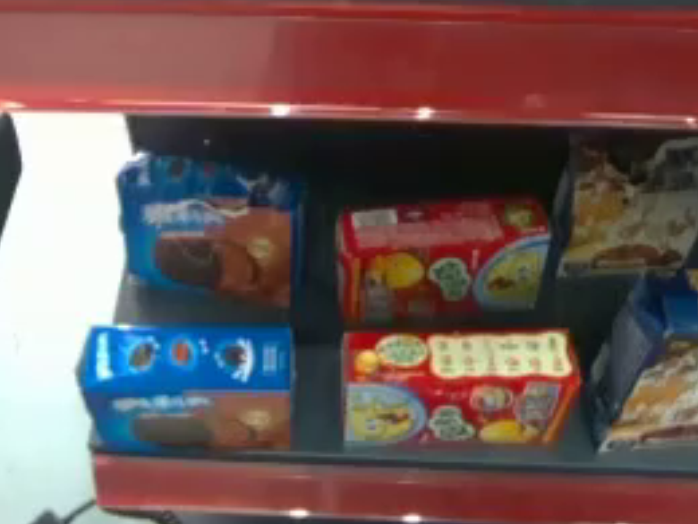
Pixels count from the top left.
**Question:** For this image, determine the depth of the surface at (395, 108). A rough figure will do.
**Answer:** Approximately 11 inches.

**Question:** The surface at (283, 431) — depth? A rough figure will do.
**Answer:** Approximately 22 inches.

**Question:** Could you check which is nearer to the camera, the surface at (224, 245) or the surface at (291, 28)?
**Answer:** The surface at (291, 28).

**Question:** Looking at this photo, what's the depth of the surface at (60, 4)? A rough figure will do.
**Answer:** Approximately 10 inches.

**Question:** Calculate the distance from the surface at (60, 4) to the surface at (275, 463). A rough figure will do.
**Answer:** Approximately 14 inches.

